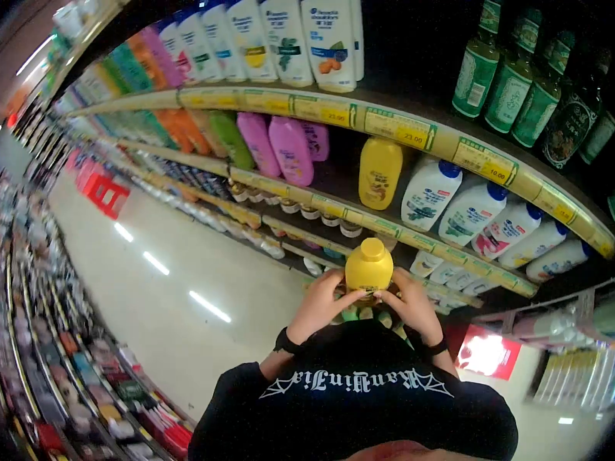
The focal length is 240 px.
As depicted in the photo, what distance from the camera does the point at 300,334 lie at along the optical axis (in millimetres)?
352

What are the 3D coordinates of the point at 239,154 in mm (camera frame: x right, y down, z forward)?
(-168, -189, 545)

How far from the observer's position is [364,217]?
50.6cm

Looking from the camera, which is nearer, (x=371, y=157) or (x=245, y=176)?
(x=371, y=157)

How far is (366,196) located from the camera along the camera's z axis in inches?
18.30

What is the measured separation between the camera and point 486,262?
40.4cm

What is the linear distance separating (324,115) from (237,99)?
15.5 centimetres

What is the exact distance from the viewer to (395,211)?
0.466m

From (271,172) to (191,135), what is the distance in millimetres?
289

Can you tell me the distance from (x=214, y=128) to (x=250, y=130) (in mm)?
138

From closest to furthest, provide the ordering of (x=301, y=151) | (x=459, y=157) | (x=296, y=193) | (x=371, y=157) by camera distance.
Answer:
(x=459, y=157) < (x=371, y=157) < (x=301, y=151) < (x=296, y=193)

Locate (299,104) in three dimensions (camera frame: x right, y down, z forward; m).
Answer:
(-0.010, -0.175, 0.293)

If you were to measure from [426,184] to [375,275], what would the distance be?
167mm

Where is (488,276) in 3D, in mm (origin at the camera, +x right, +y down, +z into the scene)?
(429, 108, 431)

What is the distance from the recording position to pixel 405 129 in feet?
0.816

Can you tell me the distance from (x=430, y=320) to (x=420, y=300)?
4.0 cm

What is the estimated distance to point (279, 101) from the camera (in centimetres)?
30.0

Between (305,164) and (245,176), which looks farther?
(245,176)

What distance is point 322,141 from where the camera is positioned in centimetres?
51.1

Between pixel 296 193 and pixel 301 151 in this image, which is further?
pixel 296 193

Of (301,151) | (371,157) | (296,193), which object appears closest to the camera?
(371,157)

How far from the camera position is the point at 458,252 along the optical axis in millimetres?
431

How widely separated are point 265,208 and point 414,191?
0.586 meters
